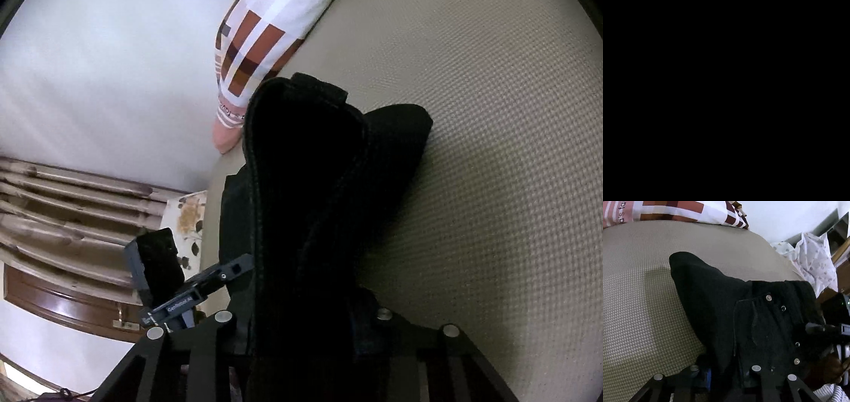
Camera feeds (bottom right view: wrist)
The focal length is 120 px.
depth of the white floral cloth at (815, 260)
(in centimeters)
77.4
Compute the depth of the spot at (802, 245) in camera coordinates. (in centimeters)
80.9
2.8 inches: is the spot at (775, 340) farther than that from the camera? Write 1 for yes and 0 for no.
1
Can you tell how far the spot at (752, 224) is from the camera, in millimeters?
617
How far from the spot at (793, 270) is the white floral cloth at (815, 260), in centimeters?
37.9
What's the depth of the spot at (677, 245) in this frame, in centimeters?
21.1
